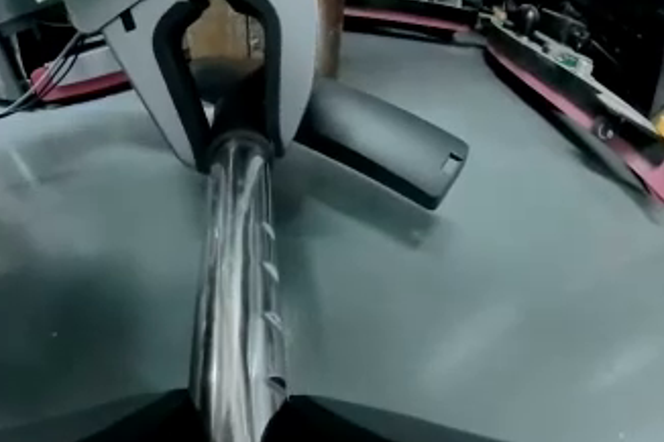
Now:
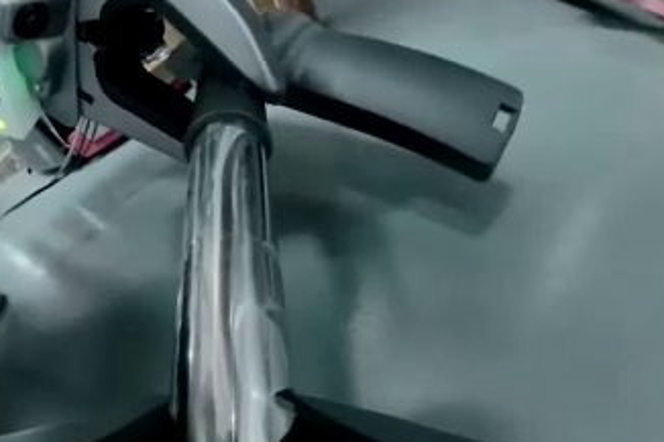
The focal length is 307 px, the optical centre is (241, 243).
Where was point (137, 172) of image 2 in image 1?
[92, 134]
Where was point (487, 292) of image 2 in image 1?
[452, 390]
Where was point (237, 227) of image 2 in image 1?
moved
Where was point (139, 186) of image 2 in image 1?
[88, 149]
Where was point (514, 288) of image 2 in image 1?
[475, 391]
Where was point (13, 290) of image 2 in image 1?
out of view
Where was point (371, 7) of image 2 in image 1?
[382, 63]
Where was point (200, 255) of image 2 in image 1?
moved
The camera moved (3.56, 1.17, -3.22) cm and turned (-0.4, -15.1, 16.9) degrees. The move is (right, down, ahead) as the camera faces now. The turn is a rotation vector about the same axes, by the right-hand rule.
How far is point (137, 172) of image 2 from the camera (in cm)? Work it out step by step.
Same point in image 1: (92, 134)
Lens distortion: too large to triangulate
Depth by eye: about 42.7 cm
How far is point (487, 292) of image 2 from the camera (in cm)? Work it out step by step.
Same point in image 1: (452, 390)
Lens distortion: too large to triangulate
Depth by eye: about 13.4 cm
